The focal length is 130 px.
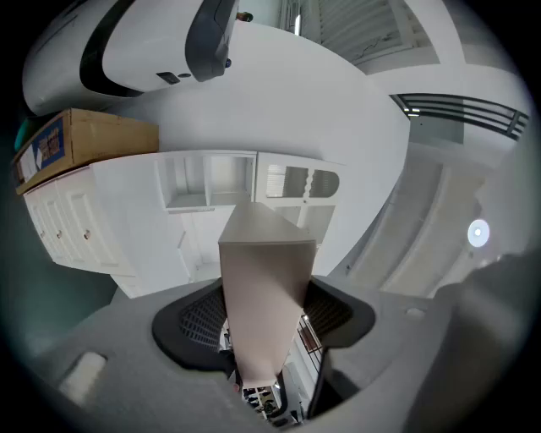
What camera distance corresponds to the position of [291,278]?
79 millimetres

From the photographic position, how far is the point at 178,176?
2.414 feet

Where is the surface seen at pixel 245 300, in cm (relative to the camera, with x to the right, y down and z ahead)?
(-1.6, 5.9, 7.8)

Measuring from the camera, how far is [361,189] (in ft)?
4.36

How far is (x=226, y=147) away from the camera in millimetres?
734

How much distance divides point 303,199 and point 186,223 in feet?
2.92

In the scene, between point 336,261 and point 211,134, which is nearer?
point 211,134

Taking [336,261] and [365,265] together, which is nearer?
[336,261]

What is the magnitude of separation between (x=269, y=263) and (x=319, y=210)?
1158 mm

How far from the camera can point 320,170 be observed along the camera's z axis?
767mm

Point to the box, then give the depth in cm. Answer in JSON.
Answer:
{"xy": [264, 291], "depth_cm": 7.8}

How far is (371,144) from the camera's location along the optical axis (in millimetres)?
1061

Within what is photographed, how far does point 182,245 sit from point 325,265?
6.444ft

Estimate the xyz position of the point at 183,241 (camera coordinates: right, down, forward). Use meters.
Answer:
(-0.642, 0.195, 0.846)

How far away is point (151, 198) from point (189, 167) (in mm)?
353

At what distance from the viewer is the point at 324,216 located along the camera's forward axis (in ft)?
3.53

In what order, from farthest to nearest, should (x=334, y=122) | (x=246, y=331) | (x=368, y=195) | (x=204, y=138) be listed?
(x=368, y=195) → (x=334, y=122) → (x=204, y=138) → (x=246, y=331)

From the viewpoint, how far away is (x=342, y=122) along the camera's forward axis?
2.809 ft
